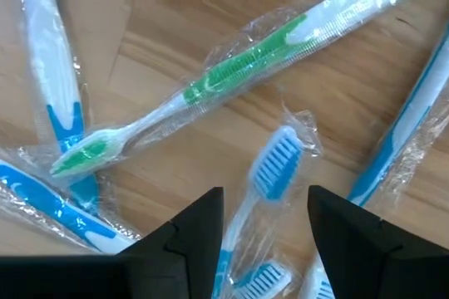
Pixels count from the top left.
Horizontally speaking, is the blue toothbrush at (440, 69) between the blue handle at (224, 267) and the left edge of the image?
no
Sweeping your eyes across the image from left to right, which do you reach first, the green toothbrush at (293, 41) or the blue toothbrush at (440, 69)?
the green toothbrush
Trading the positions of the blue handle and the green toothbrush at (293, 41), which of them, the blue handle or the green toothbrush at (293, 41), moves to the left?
the green toothbrush
